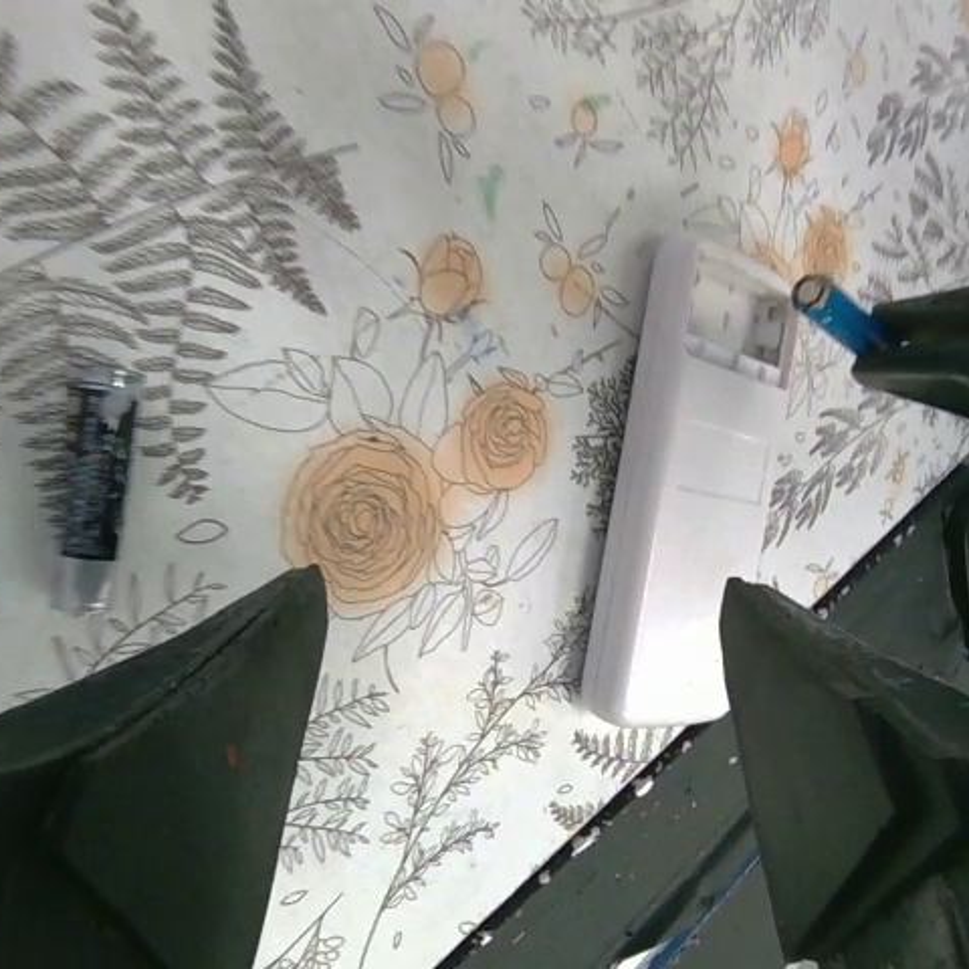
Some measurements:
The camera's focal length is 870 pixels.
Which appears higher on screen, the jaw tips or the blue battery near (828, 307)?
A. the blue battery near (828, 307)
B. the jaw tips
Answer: A.
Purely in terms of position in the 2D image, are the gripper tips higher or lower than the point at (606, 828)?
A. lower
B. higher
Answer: B.
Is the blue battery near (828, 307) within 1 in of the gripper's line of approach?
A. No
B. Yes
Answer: A.
